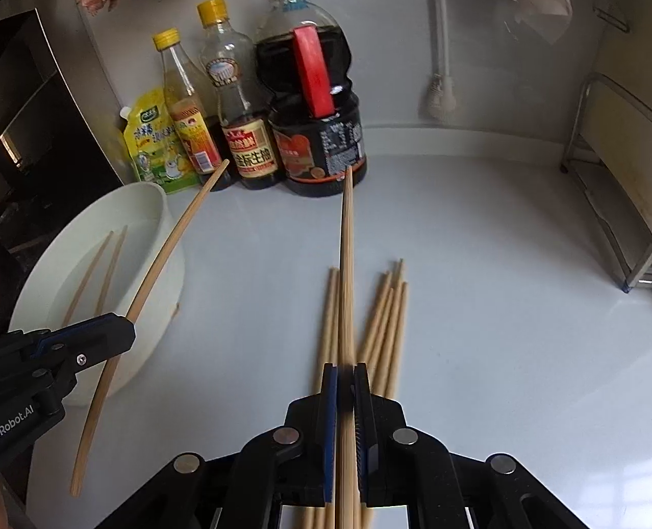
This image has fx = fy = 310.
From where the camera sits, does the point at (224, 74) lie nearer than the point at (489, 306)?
no

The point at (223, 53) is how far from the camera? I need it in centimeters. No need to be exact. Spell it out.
twenty-seven centimetres

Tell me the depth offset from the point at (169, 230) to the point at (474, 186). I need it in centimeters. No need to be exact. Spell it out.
six centimetres

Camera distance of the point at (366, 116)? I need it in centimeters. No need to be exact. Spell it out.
thirty-eight centimetres

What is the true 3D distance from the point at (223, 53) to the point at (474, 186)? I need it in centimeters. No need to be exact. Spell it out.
thirty-two centimetres

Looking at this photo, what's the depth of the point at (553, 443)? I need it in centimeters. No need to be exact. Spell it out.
fifteen centimetres

